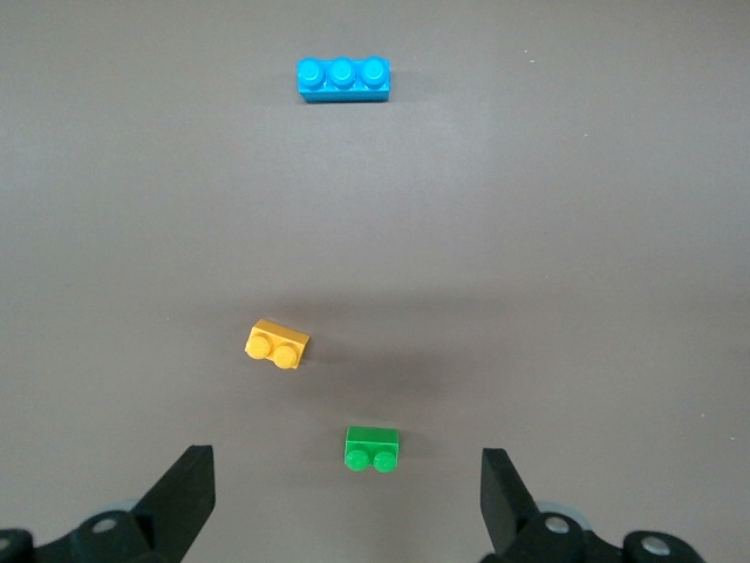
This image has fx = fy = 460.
Input: Considering only the image, should the block at column 342, row 79 be slid left or right to align with the gripper?
A. right B. left
Output: A.
Input: Does the green brick at column 370, row 446 fall inside a 71 centimeters radius around the gripper's fingertips?
A. Yes B. No
Output: A.
Input: If the block at column 342, row 79 were slid to the green brick at column 370, row 446, which way would it move in the image, down or up?
A. down B. up
Output: A.
